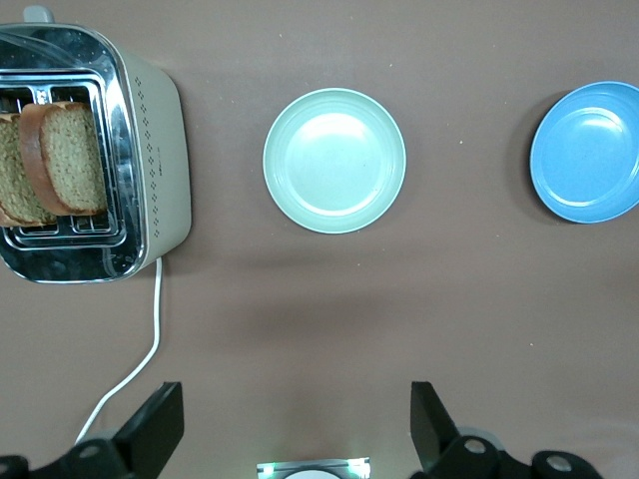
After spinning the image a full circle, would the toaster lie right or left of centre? left
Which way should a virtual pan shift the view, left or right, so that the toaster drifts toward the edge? right
